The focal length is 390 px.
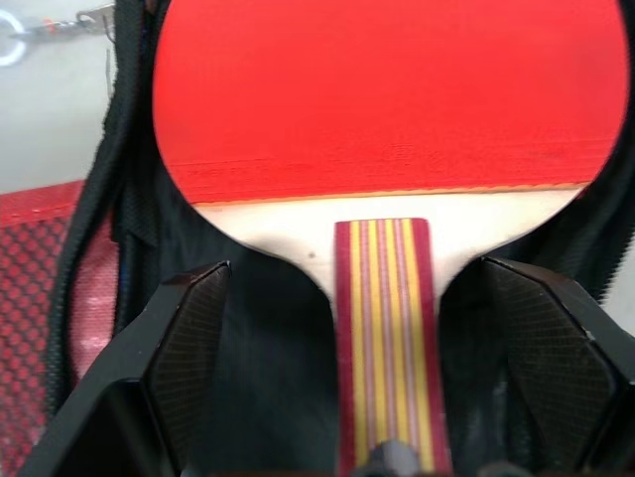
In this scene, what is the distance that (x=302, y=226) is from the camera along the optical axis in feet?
0.37

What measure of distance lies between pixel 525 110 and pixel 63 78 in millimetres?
184

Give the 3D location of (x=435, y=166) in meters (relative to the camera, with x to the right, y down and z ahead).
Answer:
(0.035, -0.021, 0.111)

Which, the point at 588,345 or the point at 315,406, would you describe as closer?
the point at 588,345

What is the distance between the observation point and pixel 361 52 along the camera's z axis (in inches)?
4.82

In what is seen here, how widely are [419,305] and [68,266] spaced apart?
0.11 m

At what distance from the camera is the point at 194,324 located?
77 mm

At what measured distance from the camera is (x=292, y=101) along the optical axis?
0.396ft

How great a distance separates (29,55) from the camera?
176mm

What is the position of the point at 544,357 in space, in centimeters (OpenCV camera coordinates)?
(4.6, 2.3, 7.7)

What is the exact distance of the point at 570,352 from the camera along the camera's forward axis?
0.07m

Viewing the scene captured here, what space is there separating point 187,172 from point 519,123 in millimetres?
99

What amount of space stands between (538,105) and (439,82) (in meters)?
0.03

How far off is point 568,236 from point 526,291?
48 millimetres

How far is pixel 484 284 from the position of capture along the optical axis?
11.3 cm

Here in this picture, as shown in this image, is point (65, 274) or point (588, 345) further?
point (65, 274)

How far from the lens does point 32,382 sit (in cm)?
12.3

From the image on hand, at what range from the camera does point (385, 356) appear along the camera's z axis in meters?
0.10

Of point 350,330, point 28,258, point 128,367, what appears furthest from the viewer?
point 28,258

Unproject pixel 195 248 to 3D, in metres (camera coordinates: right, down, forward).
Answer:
(-0.039, 0.003, 0.131)

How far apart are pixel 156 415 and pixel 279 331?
5.6 centimetres

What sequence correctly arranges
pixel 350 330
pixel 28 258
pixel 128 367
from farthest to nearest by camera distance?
pixel 28 258, pixel 350 330, pixel 128 367

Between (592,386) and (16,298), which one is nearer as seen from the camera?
(592,386)
